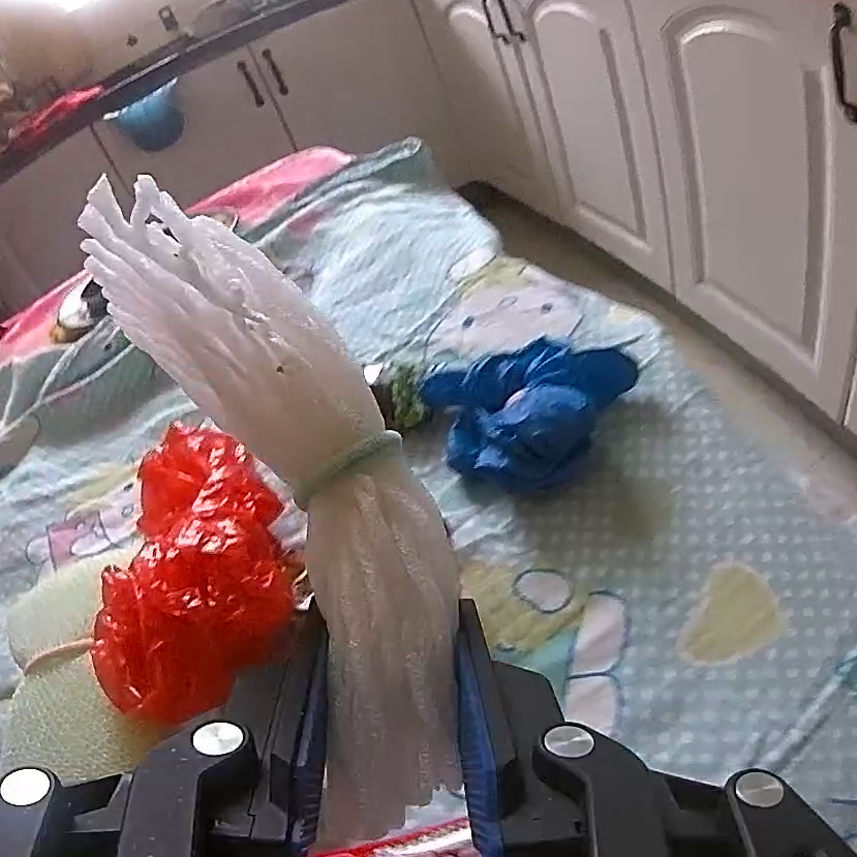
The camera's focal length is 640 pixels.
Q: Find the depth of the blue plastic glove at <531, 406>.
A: Looks like 22.6 centimeters.
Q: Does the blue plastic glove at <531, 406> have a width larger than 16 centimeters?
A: No
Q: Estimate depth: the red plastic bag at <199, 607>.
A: 18.0 centimeters, roughly.
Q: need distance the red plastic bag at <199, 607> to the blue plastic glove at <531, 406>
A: 13.4 centimeters or so.
